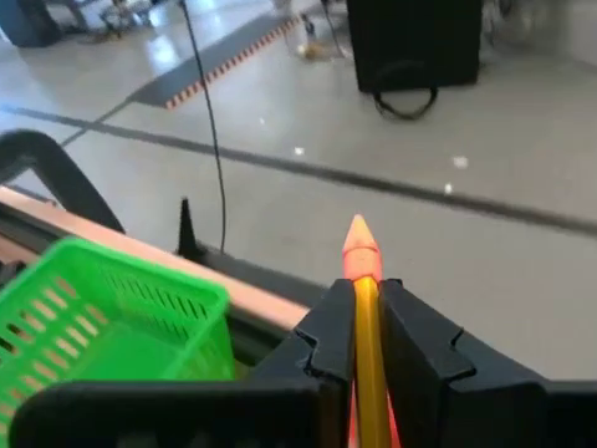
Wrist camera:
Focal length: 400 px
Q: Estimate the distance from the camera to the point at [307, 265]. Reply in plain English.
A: Along the camera's viewing axis, the point at [307, 265] is 1.33 metres out.
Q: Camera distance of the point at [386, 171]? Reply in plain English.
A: The z-distance from the camera to the point at [386, 171] is 1.59 metres.
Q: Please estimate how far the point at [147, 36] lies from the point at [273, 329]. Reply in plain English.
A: The straight-line distance between the point at [147, 36] and the point at [273, 329] is 4.07 metres.
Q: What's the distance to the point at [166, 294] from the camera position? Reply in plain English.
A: The point at [166, 294] sits 0.19 metres from the camera.
